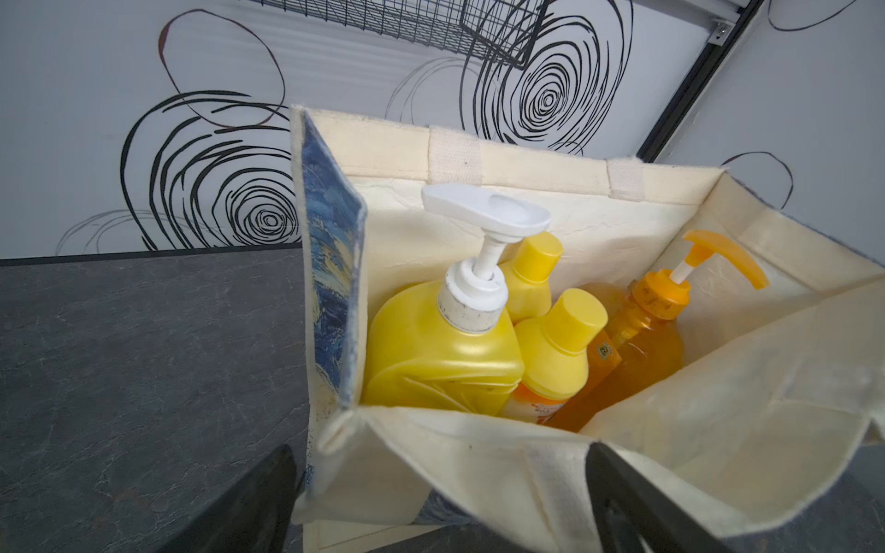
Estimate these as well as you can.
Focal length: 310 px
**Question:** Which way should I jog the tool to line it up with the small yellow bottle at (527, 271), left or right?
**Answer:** Right, as far as I can tell.

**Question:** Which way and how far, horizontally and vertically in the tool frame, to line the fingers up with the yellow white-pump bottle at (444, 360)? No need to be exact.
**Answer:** Go 2 mm to the right and 20 mm down.

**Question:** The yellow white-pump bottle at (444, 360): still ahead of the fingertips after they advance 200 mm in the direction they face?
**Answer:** No.

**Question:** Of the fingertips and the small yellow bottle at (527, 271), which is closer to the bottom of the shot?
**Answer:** The fingertips are nearer the bottom of the shot than the small yellow bottle at (527, 271).

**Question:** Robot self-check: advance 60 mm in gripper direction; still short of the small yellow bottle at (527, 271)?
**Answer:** Yes.

